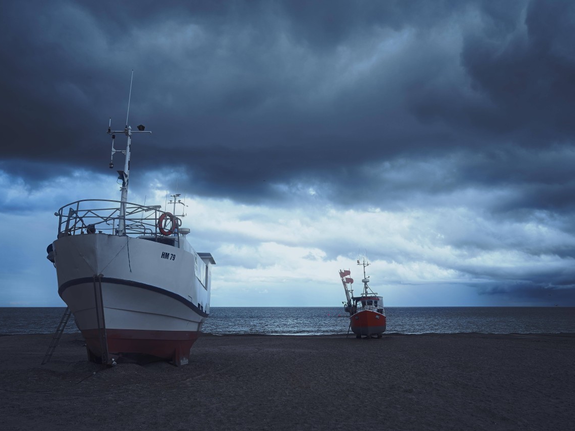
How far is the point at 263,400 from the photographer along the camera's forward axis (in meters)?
10.2

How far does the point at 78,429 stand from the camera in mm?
7395

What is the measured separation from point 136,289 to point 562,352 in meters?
24.2

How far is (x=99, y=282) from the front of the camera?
38.7 feet

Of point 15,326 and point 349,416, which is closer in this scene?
point 349,416

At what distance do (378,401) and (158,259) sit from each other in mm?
8173

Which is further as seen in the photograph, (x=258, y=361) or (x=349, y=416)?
(x=258, y=361)

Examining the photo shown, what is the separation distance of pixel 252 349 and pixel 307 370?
10435 mm

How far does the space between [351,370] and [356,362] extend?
2.90m

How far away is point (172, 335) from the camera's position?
1407 cm

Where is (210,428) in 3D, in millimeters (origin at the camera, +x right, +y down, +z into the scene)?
(-1554, 4298, 7646)

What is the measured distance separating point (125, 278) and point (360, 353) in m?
15.4

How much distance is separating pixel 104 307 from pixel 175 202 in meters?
7.93

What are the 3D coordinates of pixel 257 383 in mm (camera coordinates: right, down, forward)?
(-995, 5604, 12611)

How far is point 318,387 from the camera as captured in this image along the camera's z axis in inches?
473

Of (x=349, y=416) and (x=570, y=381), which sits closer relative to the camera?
(x=349, y=416)

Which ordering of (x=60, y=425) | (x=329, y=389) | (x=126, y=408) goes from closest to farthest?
(x=60, y=425), (x=126, y=408), (x=329, y=389)

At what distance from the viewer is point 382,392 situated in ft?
36.9

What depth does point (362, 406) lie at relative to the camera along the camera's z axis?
9.56 metres

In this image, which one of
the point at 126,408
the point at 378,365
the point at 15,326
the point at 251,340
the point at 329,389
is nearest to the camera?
the point at 126,408

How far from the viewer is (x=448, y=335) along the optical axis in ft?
135

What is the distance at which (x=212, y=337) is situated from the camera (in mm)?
39443

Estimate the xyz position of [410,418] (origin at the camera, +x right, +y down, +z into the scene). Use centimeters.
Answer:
(275, 455, 849)
